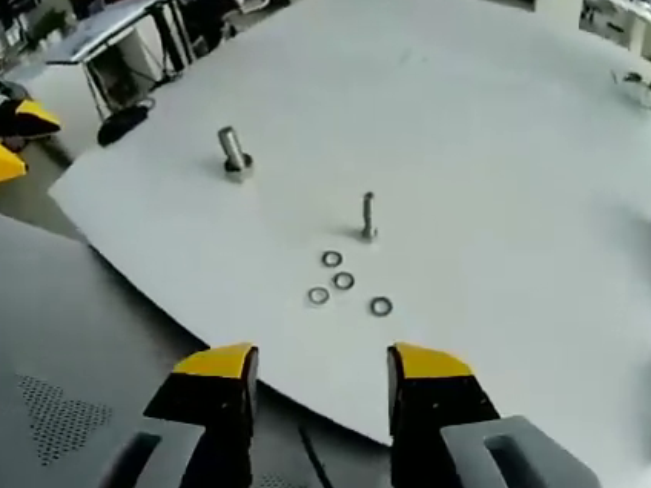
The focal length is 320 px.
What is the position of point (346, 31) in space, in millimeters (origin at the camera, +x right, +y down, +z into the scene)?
(52, -474, 619)

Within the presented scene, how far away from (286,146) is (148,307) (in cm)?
25.7

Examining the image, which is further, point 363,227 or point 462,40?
point 462,40

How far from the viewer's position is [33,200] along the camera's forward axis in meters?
1.694

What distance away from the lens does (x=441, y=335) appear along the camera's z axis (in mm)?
254

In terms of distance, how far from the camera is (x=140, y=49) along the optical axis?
1864 millimetres

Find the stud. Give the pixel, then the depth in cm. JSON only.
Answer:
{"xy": [369, 215], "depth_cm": 28.5}

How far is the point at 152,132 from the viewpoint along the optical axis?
1.540ft

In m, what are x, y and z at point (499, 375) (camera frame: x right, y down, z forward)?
(0.143, 0.112, 0.227)

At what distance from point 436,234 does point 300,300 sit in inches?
5.70

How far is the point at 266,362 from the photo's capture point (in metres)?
0.255

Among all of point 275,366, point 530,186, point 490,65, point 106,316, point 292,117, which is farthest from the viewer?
point 490,65

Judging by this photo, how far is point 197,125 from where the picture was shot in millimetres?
460

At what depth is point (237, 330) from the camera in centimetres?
27.4

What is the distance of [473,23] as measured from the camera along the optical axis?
0.622 meters

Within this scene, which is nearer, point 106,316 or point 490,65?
point 106,316

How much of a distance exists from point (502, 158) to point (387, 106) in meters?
0.179

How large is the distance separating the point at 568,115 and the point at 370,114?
0.341m
